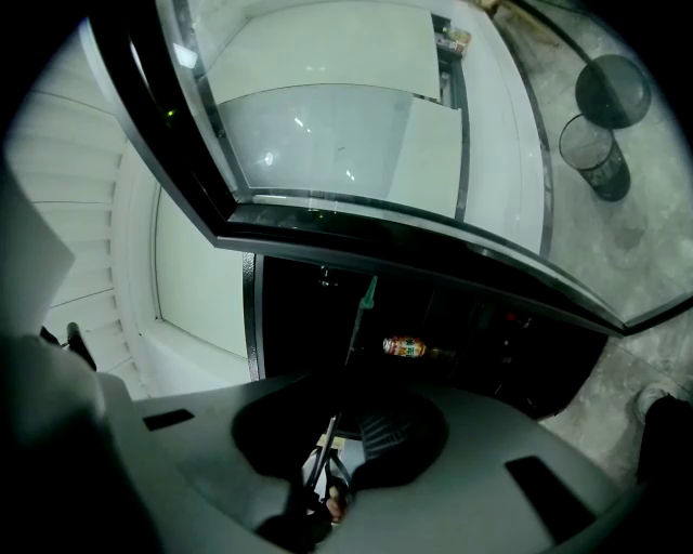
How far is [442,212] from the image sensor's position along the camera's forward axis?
0.10m

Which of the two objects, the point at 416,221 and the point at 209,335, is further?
the point at 209,335

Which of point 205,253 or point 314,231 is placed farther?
point 205,253

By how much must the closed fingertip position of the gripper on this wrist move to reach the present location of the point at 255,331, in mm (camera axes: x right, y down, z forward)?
(-122, 19, 95)

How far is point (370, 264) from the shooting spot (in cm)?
11.9

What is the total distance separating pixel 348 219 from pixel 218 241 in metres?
0.11

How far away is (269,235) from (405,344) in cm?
40.9

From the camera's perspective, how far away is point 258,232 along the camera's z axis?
11.5 cm

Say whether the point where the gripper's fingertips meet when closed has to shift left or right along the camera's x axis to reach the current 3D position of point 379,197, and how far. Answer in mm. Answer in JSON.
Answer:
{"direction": "right", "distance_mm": 27}

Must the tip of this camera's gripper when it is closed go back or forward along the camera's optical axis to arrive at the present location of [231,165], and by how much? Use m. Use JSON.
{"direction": "back", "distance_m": 0.024}

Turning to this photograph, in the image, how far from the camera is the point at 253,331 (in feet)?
0.66

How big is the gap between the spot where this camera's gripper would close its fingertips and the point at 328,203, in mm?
106

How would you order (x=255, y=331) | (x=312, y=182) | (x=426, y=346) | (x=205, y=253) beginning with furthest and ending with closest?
(x=205, y=253)
(x=426, y=346)
(x=255, y=331)
(x=312, y=182)

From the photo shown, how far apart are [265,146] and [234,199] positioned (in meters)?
0.05

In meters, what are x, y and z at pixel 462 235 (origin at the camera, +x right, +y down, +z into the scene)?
(0.084, -0.033, 0.105)

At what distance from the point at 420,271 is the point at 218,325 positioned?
3.869ft

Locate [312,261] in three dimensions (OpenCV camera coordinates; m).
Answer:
(-0.028, -0.014, 0.123)

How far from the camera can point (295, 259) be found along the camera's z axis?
0.12m

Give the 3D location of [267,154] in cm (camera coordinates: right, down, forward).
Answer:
(-5.2, -8.0, 8.3)

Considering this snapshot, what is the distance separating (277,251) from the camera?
120 millimetres

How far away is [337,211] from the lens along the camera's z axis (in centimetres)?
10.8

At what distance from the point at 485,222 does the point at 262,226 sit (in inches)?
6.66

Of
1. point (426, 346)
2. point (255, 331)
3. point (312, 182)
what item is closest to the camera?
point (312, 182)

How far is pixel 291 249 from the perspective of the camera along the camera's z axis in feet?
0.39

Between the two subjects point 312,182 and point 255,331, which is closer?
point 312,182

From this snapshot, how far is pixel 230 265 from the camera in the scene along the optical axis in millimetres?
753
